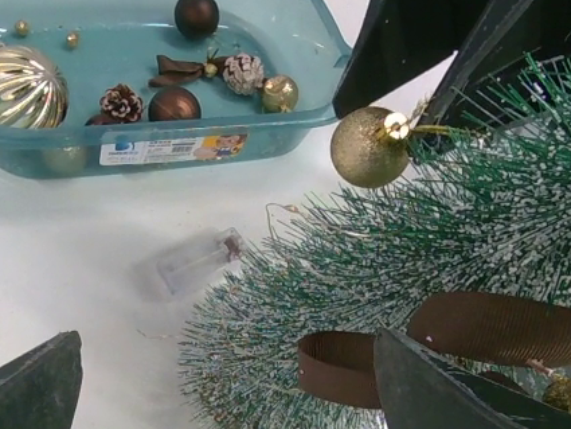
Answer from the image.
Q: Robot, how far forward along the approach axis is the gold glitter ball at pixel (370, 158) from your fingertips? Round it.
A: Roughly 0.11 meters
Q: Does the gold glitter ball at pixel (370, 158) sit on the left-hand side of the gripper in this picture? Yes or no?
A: No
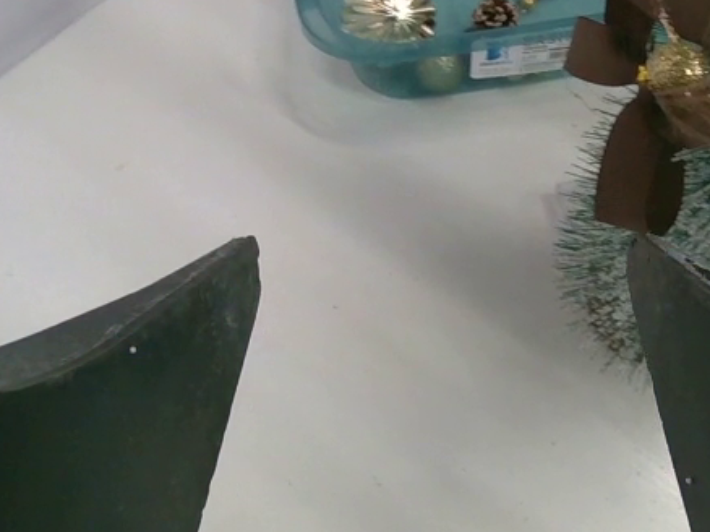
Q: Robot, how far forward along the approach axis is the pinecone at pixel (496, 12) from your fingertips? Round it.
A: Roughly 0.36 meters
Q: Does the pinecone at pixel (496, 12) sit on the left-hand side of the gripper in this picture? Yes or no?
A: No
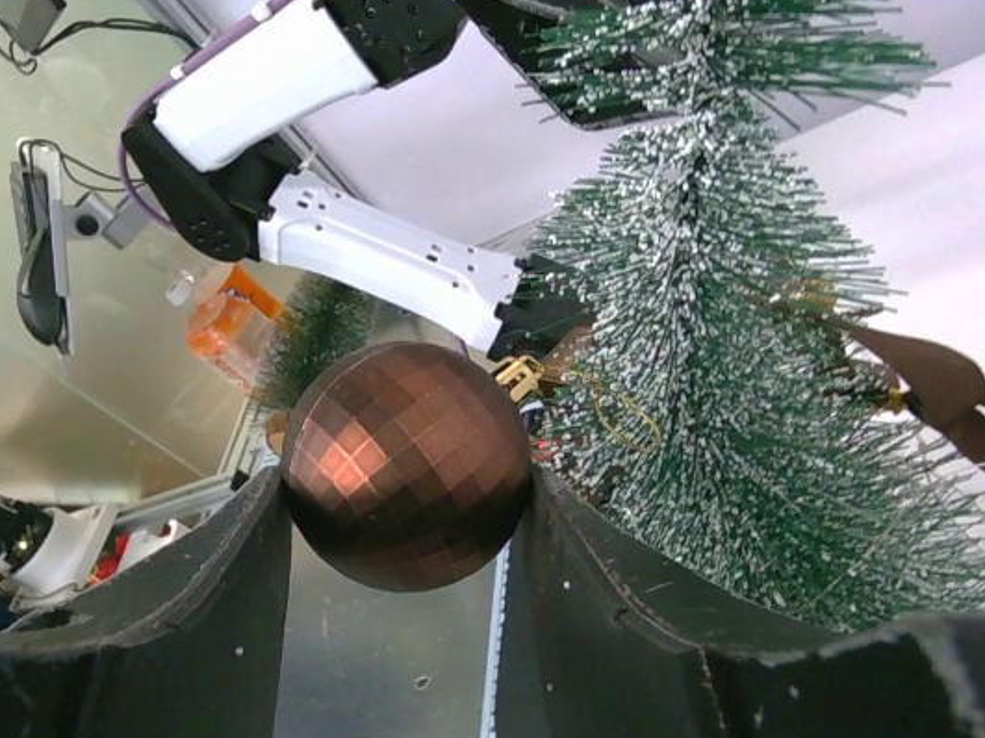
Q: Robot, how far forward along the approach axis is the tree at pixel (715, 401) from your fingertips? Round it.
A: Roughly 0.04 meters
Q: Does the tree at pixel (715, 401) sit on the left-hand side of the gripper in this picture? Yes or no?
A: No
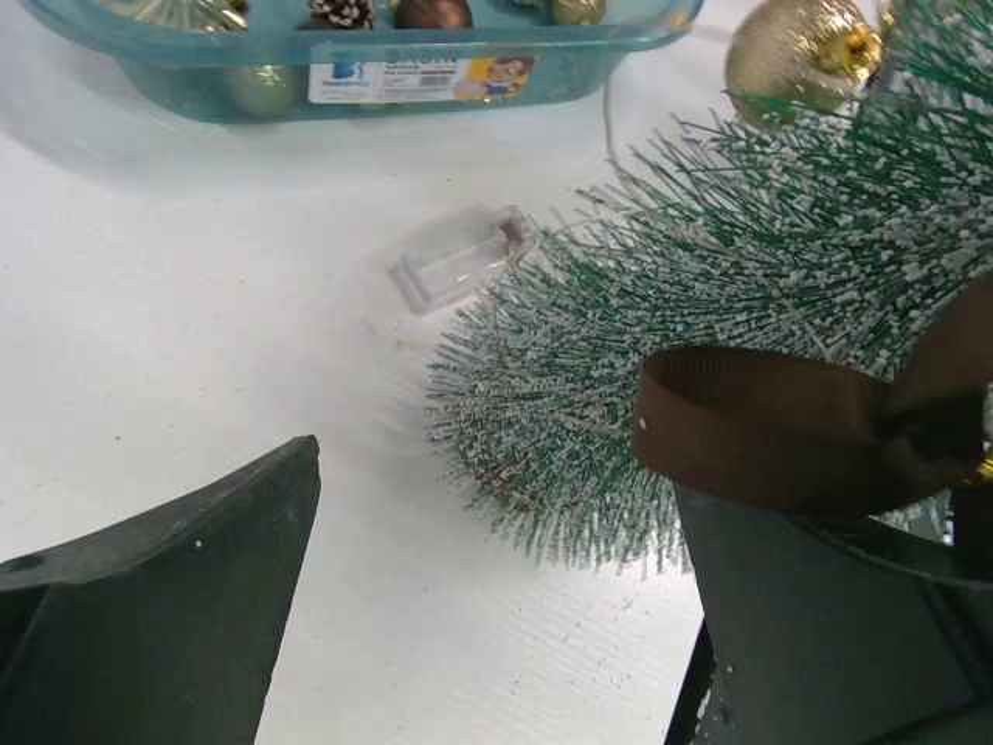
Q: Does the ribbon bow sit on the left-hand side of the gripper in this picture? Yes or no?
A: No
